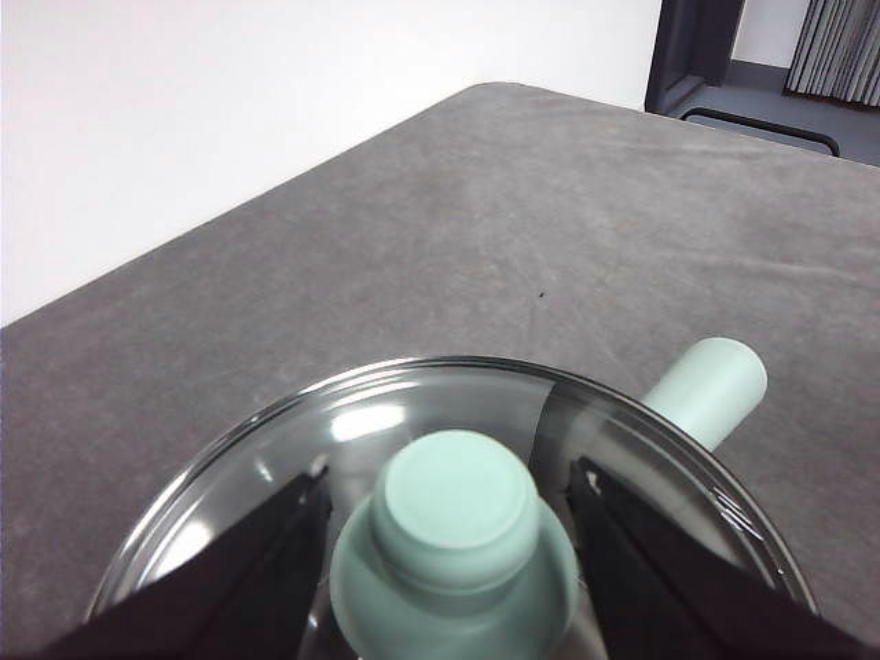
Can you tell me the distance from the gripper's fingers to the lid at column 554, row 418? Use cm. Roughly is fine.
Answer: ~7 cm
